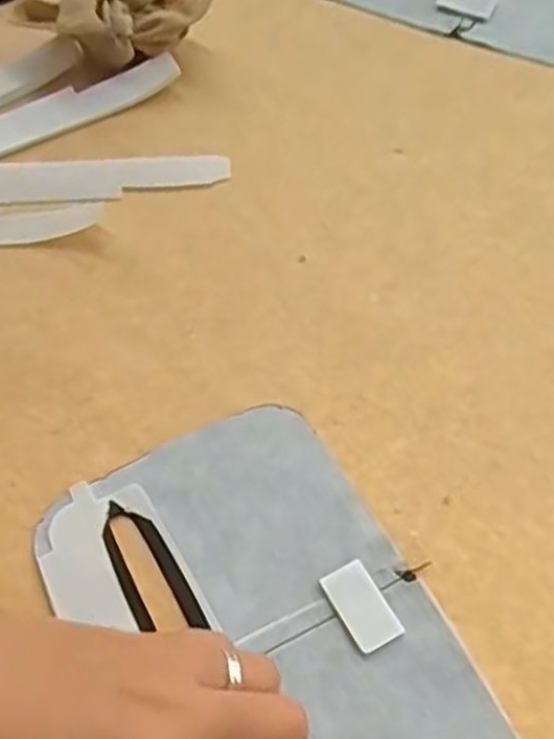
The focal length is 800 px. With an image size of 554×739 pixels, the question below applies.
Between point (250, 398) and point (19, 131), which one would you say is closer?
point (250, 398)

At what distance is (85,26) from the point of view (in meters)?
0.424

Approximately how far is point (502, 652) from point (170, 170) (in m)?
0.278

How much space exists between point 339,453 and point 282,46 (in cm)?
25.0

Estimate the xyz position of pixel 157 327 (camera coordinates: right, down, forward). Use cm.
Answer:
(-5.8, -1.9, 37.5)

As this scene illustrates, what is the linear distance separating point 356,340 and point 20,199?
0.187 m

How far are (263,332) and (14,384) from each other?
118 mm

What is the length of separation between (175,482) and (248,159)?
0.619ft

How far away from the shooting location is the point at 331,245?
1.342 ft

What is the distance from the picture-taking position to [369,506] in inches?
13.24

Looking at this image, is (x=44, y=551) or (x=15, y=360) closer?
(x=44, y=551)

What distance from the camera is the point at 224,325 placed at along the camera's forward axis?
0.380 m

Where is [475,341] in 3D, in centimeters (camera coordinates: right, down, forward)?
(8.9, -1.2, 38.4)

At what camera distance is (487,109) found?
46.0 cm

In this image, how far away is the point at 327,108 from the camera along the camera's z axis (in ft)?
1.475

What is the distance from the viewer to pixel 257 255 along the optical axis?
403 mm

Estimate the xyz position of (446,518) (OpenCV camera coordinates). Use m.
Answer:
(0.068, 0.062, 0.337)

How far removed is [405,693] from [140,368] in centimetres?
17.4

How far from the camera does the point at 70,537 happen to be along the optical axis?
313 mm

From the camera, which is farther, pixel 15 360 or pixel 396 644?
pixel 15 360

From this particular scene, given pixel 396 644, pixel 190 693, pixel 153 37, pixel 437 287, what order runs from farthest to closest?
pixel 153 37 > pixel 437 287 > pixel 396 644 > pixel 190 693

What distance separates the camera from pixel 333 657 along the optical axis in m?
0.301

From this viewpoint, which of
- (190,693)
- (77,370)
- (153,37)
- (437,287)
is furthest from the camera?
(153,37)
